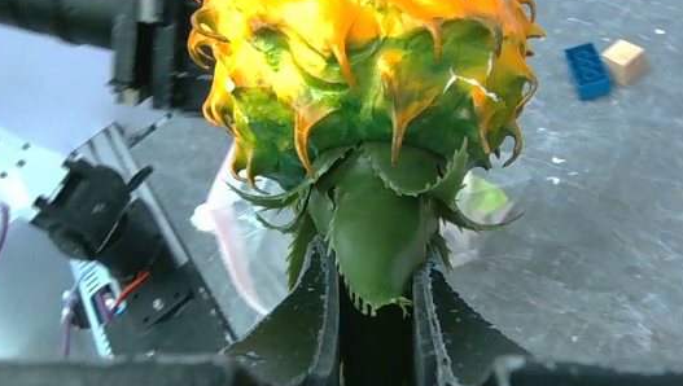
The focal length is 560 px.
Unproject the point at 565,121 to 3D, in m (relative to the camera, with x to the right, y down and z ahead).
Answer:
(0.232, -0.074, 0.559)

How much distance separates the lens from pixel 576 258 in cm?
46.9

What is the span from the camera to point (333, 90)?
0.12 m

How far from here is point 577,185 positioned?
509 mm

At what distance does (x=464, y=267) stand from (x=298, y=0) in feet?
1.39

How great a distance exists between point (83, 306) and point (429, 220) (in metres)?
0.65

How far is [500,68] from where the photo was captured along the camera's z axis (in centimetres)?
12.5

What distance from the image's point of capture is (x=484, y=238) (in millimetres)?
516

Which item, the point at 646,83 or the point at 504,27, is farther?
the point at 646,83

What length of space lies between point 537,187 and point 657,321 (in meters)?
0.17

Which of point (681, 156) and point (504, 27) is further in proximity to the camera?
point (681, 156)

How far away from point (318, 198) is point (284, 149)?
0.55 inches

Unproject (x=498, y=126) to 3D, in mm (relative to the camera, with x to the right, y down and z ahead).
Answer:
(38, -16, 132)

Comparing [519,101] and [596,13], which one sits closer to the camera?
[519,101]

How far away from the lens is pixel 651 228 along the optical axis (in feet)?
1.50

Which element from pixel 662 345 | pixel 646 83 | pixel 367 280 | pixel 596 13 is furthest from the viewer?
pixel 596 13

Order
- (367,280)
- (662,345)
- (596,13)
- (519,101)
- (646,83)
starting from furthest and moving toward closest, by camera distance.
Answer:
(596,13), (646,83), (662,345), (519,101), (367,280)

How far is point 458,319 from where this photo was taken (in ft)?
0.30

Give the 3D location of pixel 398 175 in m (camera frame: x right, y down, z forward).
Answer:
(0.013, -0.004, 0.120)

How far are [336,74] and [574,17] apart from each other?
0.62m

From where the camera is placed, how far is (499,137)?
0.14 meters

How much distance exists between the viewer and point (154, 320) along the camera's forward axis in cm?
61.2

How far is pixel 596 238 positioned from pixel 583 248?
14 mm
